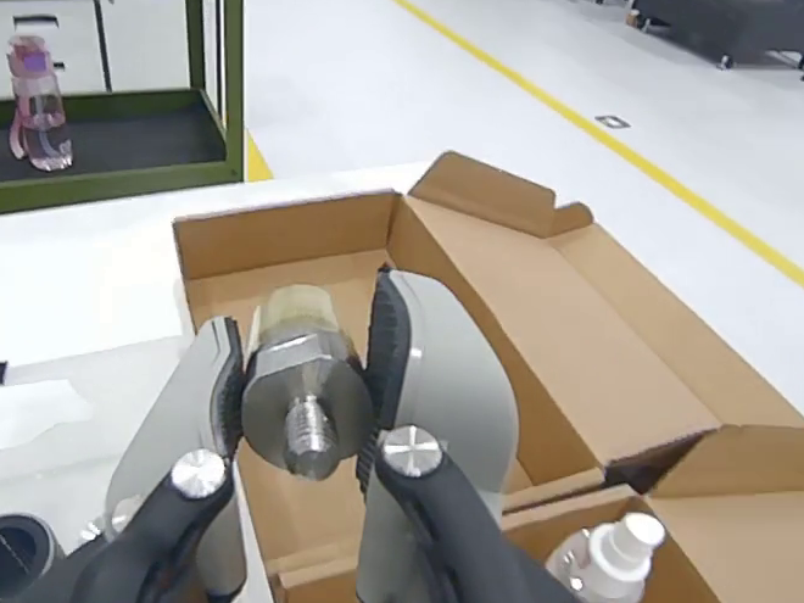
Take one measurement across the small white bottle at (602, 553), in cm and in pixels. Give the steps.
Real span ≈ 3.8 cm
Edge pixels: (565, 539), (649, 572)
Apparent span = sqrt((649 - 565)^2 + (572 - 539)^2) = 90 px
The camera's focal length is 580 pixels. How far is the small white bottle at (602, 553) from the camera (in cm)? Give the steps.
Depth = focal length * real span / apparent span = 580 * 3.8 / 90 = 24.5 cm
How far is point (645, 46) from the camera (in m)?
3.244
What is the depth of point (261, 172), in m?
1.859
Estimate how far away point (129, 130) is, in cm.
114.2
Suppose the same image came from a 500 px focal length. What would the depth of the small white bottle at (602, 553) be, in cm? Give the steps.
Depth = focal length * real span / apparent span = 500 * 3.8 / 90 = 21.1 cm
